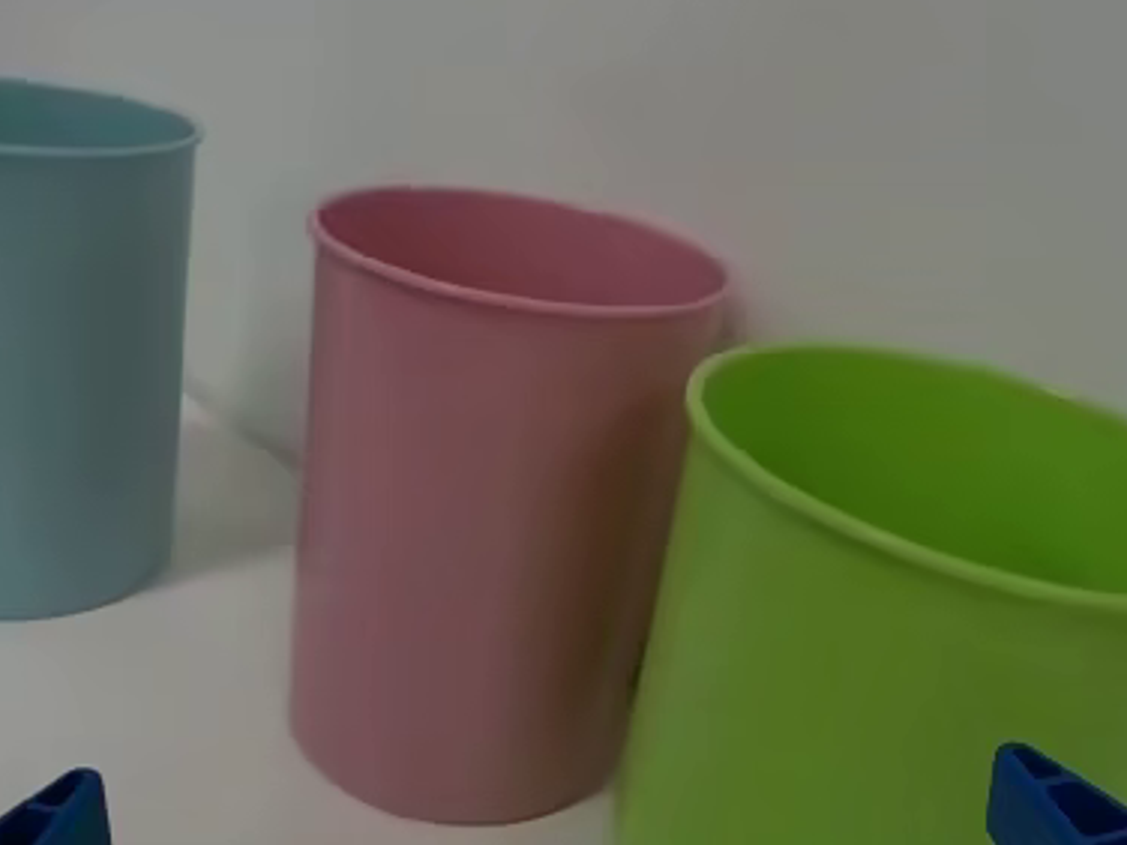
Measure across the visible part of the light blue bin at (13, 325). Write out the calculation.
Actual size ≈ 26.3 cm
Opposite edges: (16, 82), (16, 615)
Apparent size = 615 - 82 = 533 px
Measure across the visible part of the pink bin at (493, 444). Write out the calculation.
Actual size ≈ 26.6 cm
Opposite edges: (497, 820), (520, 197)
Apparent size = √((520 - 497)² + (820 - 197)²) = 623 px
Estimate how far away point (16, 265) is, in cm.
47.7
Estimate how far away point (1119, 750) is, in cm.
26.9
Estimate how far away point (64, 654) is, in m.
0.532
